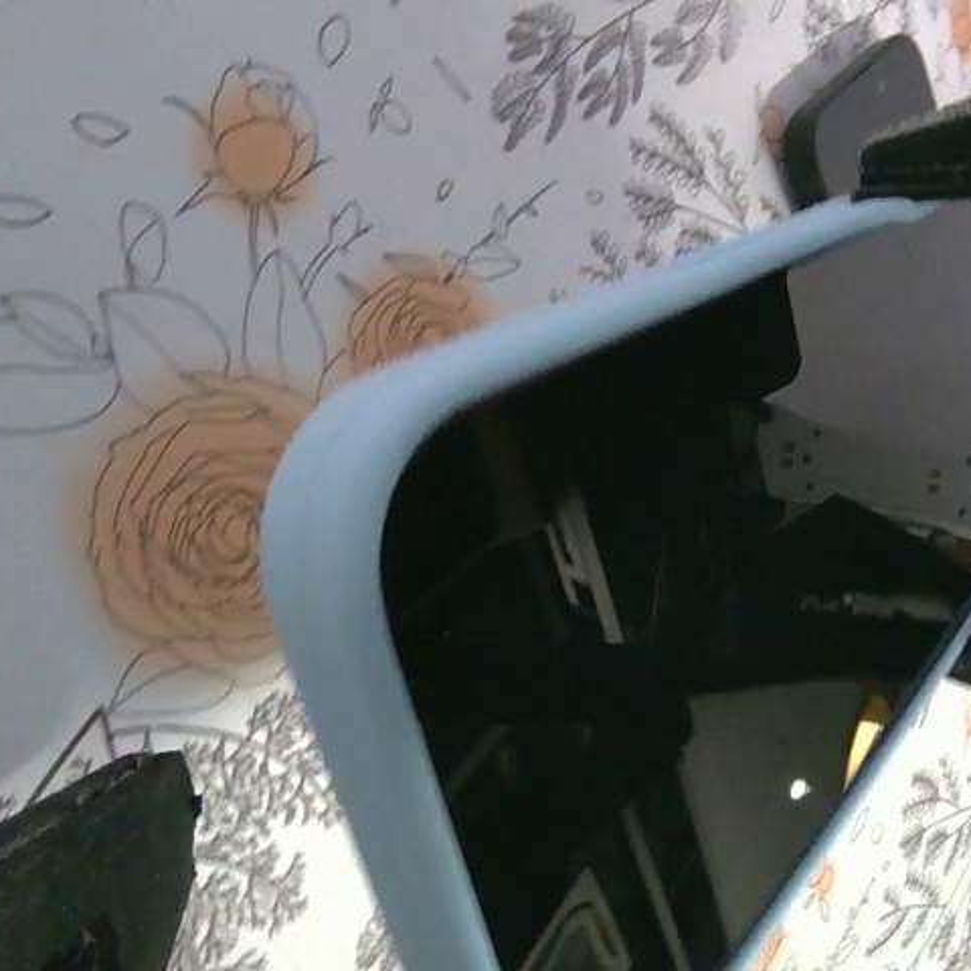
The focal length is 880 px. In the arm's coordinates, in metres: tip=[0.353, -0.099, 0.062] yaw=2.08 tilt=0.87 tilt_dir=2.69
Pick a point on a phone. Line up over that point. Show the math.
Phone: pixel (607, 506)
Where the gripper would land: (601, 799)
Error right in the image ≈ -0.013 m
Error up in the image ≈ 0.032 m
Image right, in the arm's axes = (cos(yaw), sin(yaw)) = (cos(2.08), sin(2.08)) = (-0.487, 0.873)
Image up, in the arm's axes = (-sin(yaw), cos(yaw)) = (-0.873, -0.487)
Move = error right × image right + error up × image up = -0.013 × (-0.487, 0.873) + 0.032 × (-0.873, -0.487) = (-0.022, -0.027) m
New position = tip + move = (0.353, -0.099) + (-0.022, -0.027) = (0.331, -0.126) m
Distance to move = √((-0.022)² + (-0.027)²) = 0.035 m
Already lined up (within 0.02 m)? 0.035 ≥ 0.02, so no
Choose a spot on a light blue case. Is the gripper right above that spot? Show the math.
Light blue case: pixel (363, 433)
Where the gripper would land: (601, 799)
Error right in the image ≈ -0.038 m
Error up in the image ≈ 0.037 m
Image right, in the arm's axes = (cos(yaw), sin(yaw)) = (cos(2.08), sin(2.08)) = (-0.487, 0.873)
Image up, in the arm's axes = (-sin(yaw), cos(yaw)) = (-0.873, -0.487)
Move = error right × image right + error up × image up = -0.038 × (-0.487, 0.873) + 0.037 × (-0.873, -0.487) = (-0.014, -0.051) m
New position = tip + move = (0.353, -0.099) + (-0.014, -0.051) = (0.339, -0.150) m
Distance to move = √((-0.014)² + (-0.051)²) = 0.053 m
Lined up (within 0.02 m)? 0.053 ≥ 0.02, so no
